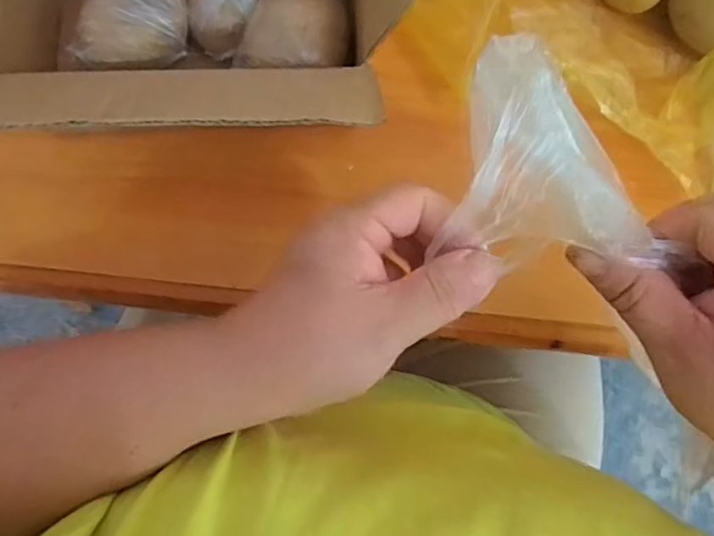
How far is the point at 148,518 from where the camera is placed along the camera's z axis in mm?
192

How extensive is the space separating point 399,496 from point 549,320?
0.554ft

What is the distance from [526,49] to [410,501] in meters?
0.181

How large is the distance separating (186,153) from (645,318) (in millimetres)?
267

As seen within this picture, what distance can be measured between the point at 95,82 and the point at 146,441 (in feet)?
0.566

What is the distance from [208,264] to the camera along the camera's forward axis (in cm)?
33.5

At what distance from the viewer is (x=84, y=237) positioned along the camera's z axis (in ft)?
1.098

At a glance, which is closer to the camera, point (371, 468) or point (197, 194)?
point (371, 468)

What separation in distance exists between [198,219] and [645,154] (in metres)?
0.275

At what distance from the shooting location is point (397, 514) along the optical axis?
21.6 cm

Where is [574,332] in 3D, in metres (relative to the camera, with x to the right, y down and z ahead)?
(0.129, 0.038, 0.341)

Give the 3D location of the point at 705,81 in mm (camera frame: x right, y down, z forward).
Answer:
(213, -116, 346)

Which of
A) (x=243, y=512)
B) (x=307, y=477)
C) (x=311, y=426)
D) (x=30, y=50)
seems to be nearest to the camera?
(x=243, y=512)

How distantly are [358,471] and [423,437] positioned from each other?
0.147ft

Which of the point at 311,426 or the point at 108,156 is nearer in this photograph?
the point at 311,426

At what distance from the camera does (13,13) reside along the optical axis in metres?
0.297

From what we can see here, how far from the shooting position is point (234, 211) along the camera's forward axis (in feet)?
1.105

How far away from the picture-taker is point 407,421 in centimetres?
27.5

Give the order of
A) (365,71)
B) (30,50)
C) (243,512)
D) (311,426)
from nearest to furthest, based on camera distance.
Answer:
(243,512) < (311,426) < (365,71) < (30,50)

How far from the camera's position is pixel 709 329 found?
0.657 feet

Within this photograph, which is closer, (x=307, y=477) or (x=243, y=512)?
(x=243, y=512)

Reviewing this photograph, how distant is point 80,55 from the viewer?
29.6cm

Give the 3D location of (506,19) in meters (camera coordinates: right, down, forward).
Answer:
(0.090, -0.152, 0.331)
